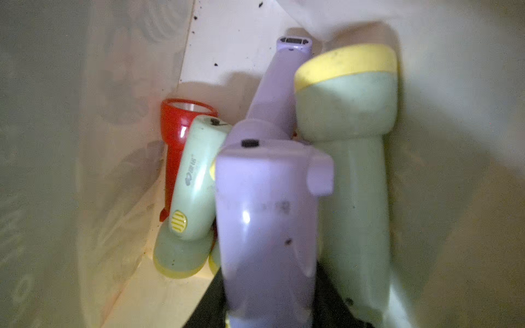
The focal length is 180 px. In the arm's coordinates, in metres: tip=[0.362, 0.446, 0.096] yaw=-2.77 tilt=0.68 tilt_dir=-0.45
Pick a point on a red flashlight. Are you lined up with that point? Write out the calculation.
Red flashlight: pixel (179, 111)
Spot straight below the gripper: (272, 269)
Gap right in the picture: about -0.085 m
Gap up in the picture: about 0.089 m
Picture right, in the arm's axes = (cos(yaw), sin(yaw)) = (cos(-2.77), sin(-2.77)) = (-0.932, -0.363)
Picture up, in the arm's axes = (-sin(yaw), cos(yaw)) = (0.363, -0.932)
Move = gap right * picture right + gap up * picture up = -0.085 * (-0.932, -0.363) + 0.089 * (0.363, -0.932) = (0.112, -0.052) m
Goal = tip + move = (0.362, 0.446) + (0.112, -0.052) = (0.474, 0.394) m
Distance to move = sqrt(0.112^2 + (-0.052)^2) = 0.123 m
Lined up (within 0.02 m)? 0.123 >= 0.02, so no
